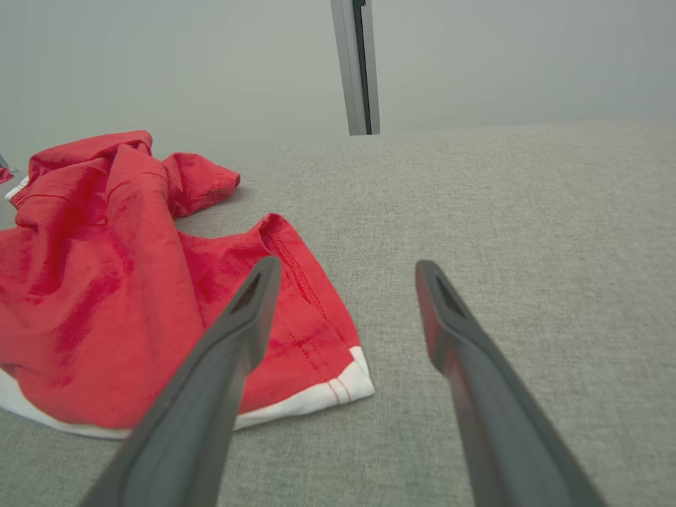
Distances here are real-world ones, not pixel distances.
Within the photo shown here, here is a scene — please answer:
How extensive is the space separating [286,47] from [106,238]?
50.4cm

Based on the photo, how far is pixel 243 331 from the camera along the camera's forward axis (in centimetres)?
7.9

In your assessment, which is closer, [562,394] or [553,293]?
[562,394]

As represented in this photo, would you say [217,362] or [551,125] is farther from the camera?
[551,125]

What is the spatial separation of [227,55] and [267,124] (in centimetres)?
13.9

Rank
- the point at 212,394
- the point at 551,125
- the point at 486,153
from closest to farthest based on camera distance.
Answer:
the point at 212,394, the point at 486,153, the point at 551,125

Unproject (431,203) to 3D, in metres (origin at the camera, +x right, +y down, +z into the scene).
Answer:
(0.069, -0.037, 0.251)

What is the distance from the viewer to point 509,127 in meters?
0.365

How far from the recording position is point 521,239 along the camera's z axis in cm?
20.8

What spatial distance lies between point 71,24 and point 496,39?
78.7 centimetres

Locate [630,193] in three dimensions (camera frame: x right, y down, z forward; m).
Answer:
(0.207, -0.043, 0.229)

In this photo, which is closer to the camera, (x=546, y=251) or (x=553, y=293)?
(x=553, y=293)

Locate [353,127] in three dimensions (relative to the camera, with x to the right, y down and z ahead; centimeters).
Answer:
(2.9, -25.0, 67.7)

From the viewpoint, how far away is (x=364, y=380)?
15.2 centimetres

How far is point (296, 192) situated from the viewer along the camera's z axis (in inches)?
11.47

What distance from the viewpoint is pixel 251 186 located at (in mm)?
313

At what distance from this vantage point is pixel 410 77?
0.602 m

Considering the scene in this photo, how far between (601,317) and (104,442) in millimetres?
243

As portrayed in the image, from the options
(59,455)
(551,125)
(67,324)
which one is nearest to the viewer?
(59,455)

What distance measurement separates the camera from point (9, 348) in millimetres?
163

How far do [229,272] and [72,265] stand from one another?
0.112m

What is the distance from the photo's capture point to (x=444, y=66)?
0.577 metres

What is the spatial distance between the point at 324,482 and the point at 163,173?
0.703ft
